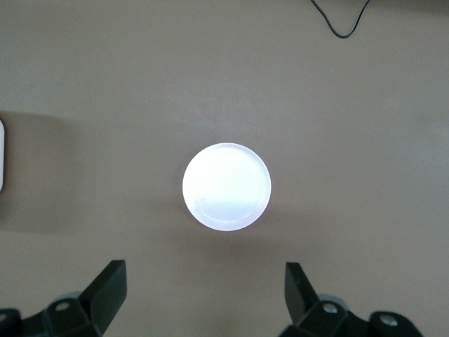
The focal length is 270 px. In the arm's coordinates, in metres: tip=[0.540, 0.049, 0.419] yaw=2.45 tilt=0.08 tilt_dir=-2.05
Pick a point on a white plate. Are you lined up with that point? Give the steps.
White plate: pixel (226, 182)
Spot straight below the gripper: (222, 190)
Gap right in the image ≈ 0.009 m
Gap up in the image ≈ 0.016 m
Image right, in the arm's axes = (cos(yaw), sin(yaw)) = (cos(2.45), sin(2.45)) = (-0.770, 0.638)
Image up, in the arm's axes = (-sin(yaw), cos(yaw)) = (-0.638, -0.770)
Move = gap right × image right + gap up × image up = 0.009 × (-0.770, 0.638) + 0.016 × (-0.638, -0.770) = (-0.017, -0.007) m
Goal = tip + move = (0.540, 0.049) + (-0.017, -0.007) = (0.523, 0.042) m
Distance to move = √((-0.017)² + (-0.007)²) = 0.018 m
Lined up (within 0.02 m)? 0.018 < 0.02, so yes
